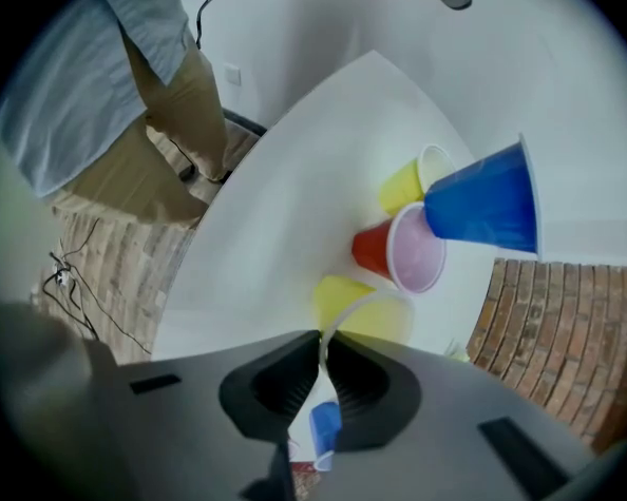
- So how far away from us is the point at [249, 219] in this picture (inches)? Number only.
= 5.7
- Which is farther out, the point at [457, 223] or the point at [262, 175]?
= point at [262, 175]
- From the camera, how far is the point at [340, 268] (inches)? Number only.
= 6.8
